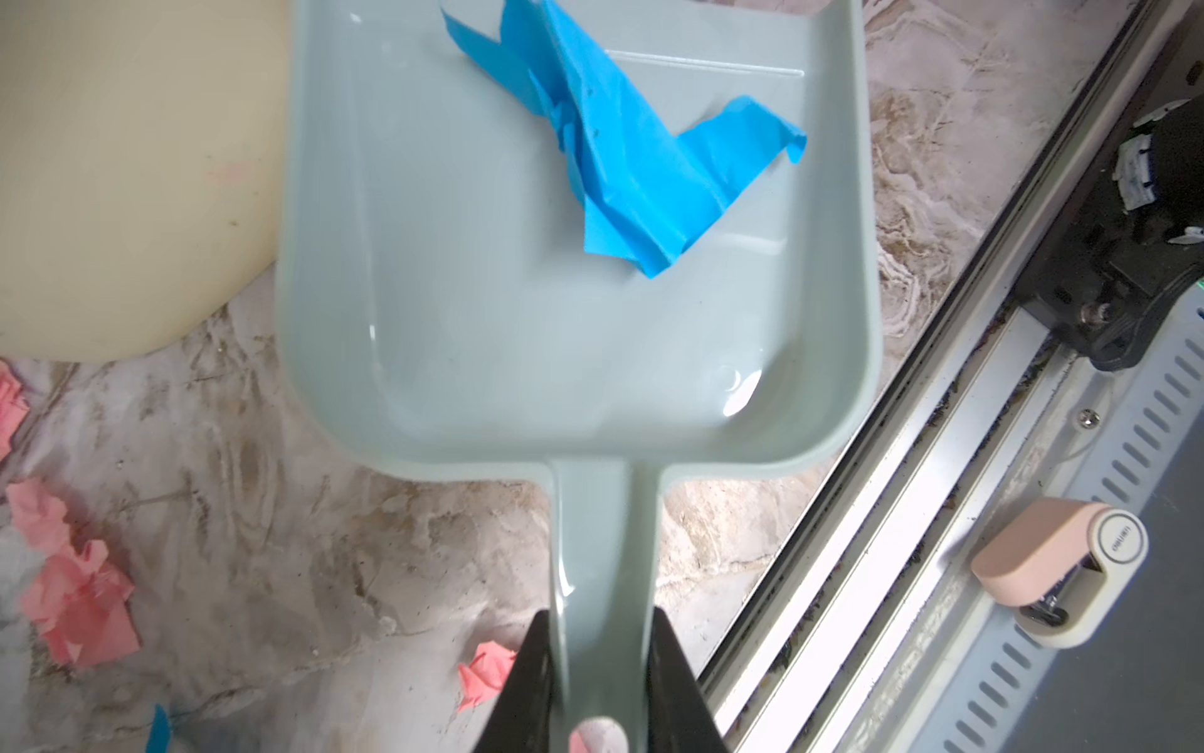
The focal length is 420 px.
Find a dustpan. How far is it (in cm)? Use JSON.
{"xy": [483, 351], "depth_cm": 10.3}
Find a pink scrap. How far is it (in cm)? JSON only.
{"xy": [102, 629], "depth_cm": 19.4}
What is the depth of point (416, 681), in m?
0.204
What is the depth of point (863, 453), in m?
0.224
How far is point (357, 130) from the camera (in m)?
0.097
